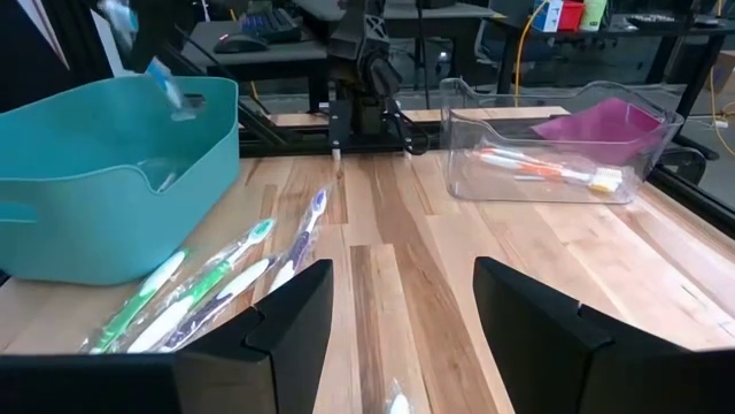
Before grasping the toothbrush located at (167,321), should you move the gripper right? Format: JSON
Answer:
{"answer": false}
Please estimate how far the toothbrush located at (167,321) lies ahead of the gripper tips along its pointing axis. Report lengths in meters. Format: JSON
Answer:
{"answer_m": 0.143}
